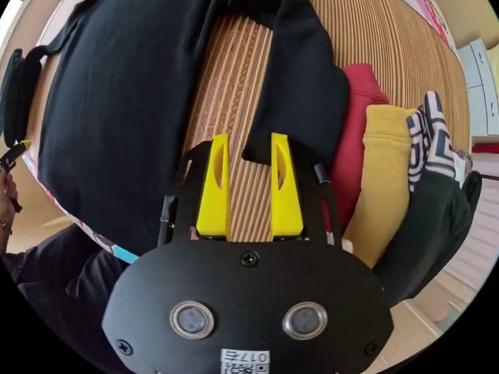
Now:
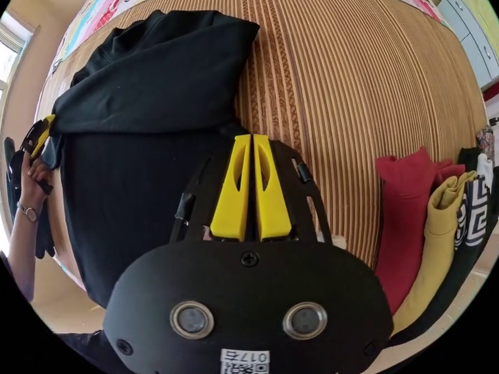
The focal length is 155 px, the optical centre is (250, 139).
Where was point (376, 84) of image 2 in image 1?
[341, 28]
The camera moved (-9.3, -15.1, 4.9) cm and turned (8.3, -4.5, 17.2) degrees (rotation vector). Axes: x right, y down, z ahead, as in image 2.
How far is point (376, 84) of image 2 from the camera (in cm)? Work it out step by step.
Same point in image 1: (341, 28)
Lens distortion: too large to triangulate
Depth ≈ 22.1 cm
